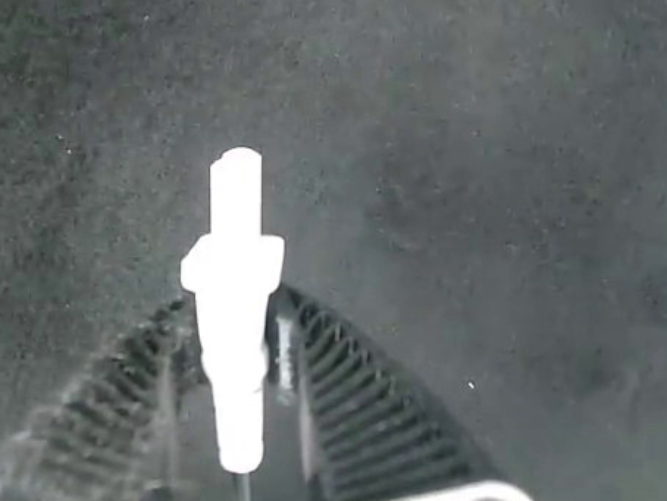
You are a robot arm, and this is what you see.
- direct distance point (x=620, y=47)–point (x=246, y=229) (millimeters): 166
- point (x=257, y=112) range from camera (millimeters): 203
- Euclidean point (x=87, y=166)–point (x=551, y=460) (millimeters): 191
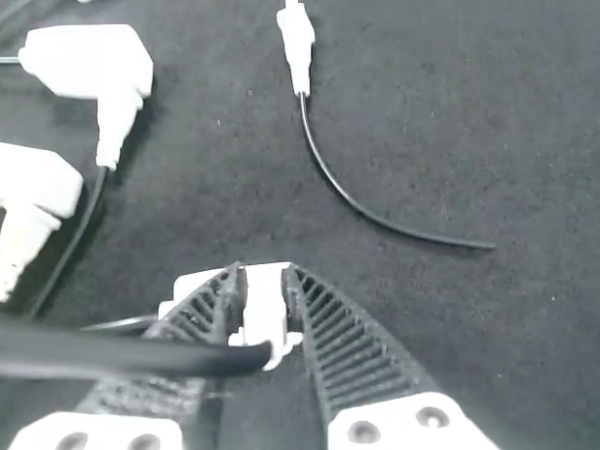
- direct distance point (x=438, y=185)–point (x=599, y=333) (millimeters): 92
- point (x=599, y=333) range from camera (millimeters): 189
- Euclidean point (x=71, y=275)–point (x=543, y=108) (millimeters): 240
